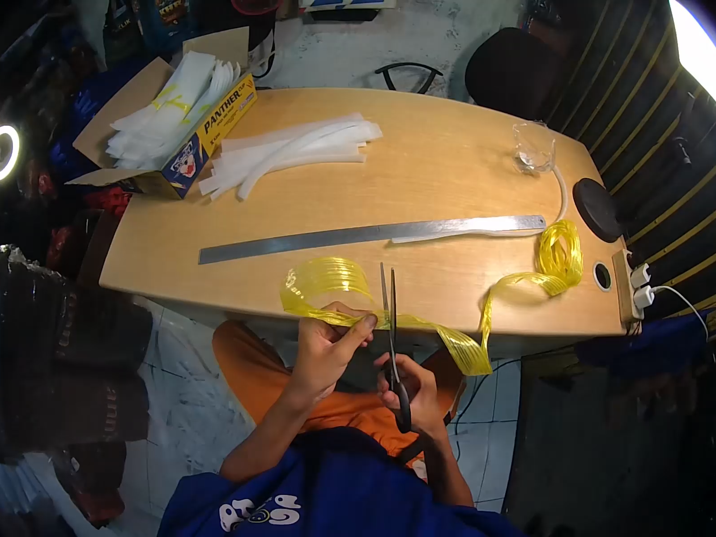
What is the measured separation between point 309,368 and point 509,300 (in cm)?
32.0

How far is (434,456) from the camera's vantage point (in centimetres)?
31.4

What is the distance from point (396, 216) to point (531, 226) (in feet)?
0.865

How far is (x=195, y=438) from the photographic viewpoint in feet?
2.902

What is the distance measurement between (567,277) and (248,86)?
2.582ft

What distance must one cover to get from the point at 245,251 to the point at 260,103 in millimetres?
424

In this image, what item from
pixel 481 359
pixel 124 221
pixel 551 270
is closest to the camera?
pixel 481 359

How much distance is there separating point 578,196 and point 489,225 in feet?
0.995

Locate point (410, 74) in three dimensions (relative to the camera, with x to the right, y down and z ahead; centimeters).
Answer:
(26.2, -98.9, 113.1)

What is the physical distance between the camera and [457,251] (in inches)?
16.66

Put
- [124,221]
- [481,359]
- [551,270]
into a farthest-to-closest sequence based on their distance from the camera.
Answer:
[124,221] > [551,270] > [481,359]

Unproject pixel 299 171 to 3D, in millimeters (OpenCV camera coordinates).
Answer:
(-108, -180, 480)

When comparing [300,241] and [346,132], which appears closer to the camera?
[300,241]

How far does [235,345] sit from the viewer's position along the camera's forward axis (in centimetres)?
62.3

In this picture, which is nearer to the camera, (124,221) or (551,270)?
(551,270)

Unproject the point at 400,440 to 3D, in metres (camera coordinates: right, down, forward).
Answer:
(0.085, 0.340, 0.467)

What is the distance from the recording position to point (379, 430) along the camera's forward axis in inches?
19.14

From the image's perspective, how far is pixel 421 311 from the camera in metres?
0.387

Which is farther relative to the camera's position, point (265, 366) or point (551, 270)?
point (265, 366)

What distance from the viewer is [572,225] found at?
1.248 ft

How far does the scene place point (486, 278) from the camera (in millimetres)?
405

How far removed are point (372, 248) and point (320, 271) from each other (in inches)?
7.39

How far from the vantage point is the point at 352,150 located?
0.489 metres
